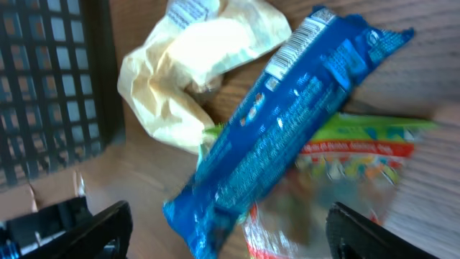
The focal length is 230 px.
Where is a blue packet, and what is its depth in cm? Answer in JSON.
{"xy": [336, 49], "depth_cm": 12.0}
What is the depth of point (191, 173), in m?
0.29
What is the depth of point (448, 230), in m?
0.13
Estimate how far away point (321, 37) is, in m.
0.12
